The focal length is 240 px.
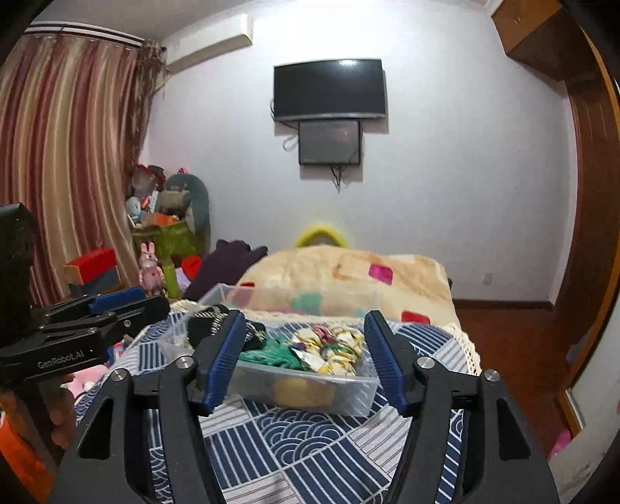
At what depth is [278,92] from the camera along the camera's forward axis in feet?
4.30

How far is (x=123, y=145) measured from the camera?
4.652 feet

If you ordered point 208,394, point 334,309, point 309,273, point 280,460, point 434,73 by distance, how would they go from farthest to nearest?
point 434,73, point 309,273, point 334,309, point 280,460, point 208,394

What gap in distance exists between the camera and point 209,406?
62 mm

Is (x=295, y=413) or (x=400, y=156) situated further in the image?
(x=400, y=156)

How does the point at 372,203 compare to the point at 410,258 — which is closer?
the point at 410,258

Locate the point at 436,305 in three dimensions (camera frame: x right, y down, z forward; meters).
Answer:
(0.408, 0.146, 0.639)

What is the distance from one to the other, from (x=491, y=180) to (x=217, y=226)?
2.07 m

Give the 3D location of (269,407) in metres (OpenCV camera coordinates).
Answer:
(-0.037, 0.168, 0.230)

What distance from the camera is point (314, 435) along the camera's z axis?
193 mm

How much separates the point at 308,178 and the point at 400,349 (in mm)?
1548

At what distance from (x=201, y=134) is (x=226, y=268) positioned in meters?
1.36

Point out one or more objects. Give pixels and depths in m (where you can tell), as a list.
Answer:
- blue-patterned cloth (294, 445): 0.182 m
- clear bin (310, 396)

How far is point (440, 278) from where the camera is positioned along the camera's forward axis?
0.74 metres

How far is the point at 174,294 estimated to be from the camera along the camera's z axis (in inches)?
39.87

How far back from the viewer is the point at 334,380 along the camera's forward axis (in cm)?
18.9

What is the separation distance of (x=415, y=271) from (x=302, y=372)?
0.70 m

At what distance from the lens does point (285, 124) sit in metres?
1.44
